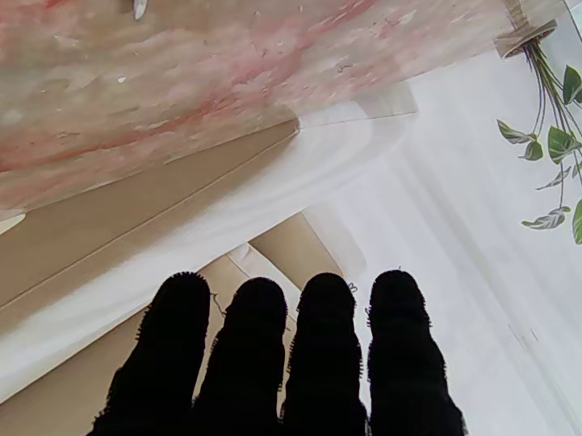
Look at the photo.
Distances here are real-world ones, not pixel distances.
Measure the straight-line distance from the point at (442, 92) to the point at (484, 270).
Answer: 33.4 centimeters.
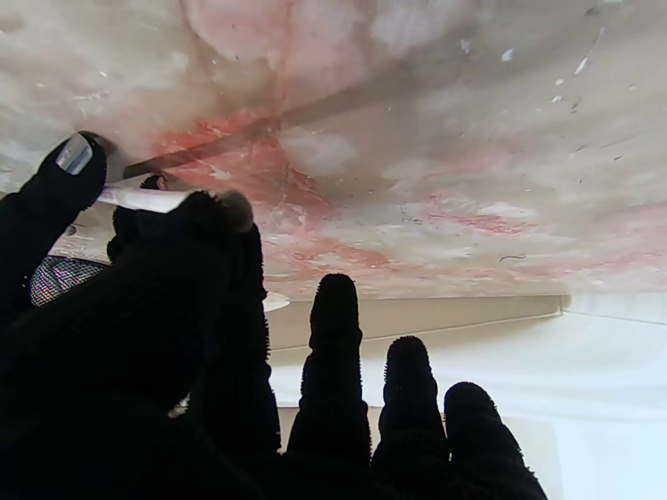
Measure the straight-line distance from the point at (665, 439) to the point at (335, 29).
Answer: 43.6 centimeters.
